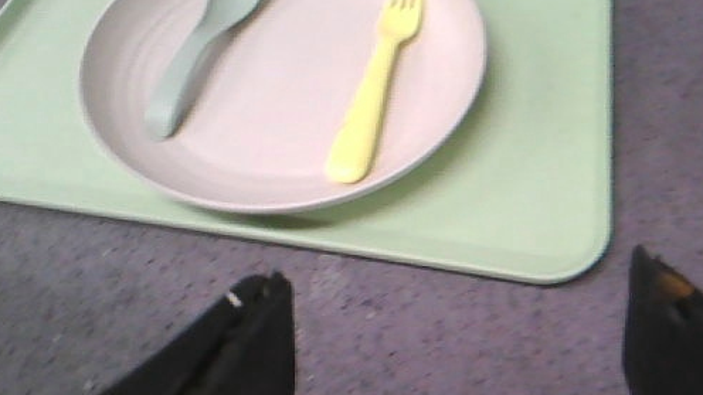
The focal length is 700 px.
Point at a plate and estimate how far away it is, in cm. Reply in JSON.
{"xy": [248, 152], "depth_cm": 38.3}
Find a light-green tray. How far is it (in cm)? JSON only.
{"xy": [512, 198], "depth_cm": 36.3}
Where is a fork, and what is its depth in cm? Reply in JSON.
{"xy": [352, 153], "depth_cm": 37.1}
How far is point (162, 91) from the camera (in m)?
0.393
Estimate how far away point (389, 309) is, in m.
0.329
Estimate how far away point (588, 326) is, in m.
0.322
